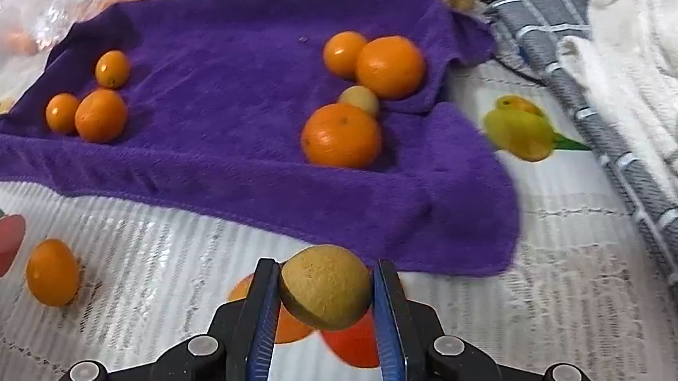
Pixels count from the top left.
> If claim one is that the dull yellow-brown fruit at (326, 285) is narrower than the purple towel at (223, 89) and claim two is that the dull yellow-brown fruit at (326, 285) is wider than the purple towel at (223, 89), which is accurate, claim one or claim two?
claim one
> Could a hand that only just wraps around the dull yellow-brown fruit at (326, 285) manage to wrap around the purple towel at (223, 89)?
no
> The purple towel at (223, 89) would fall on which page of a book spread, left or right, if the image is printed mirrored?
right
